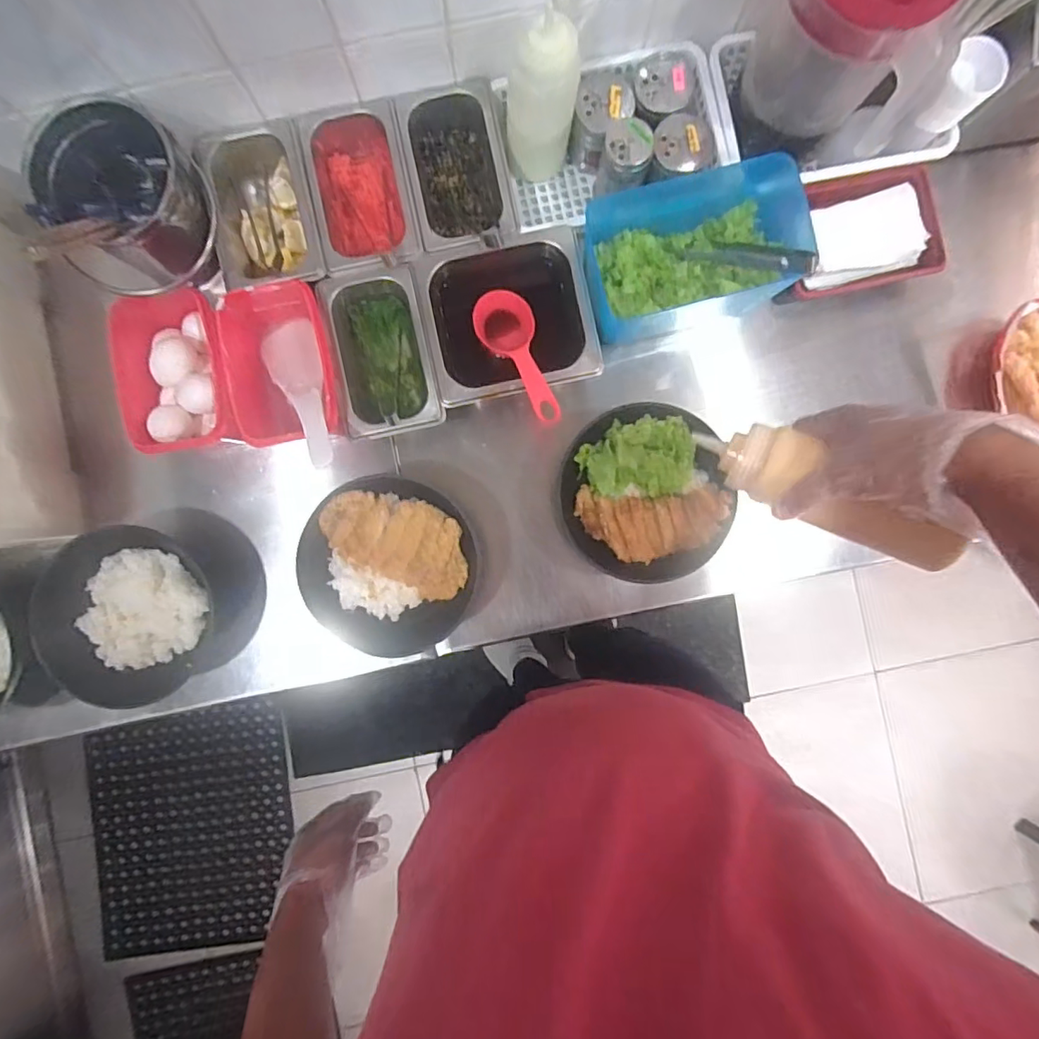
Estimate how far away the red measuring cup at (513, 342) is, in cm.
58.9
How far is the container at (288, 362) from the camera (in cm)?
58.9
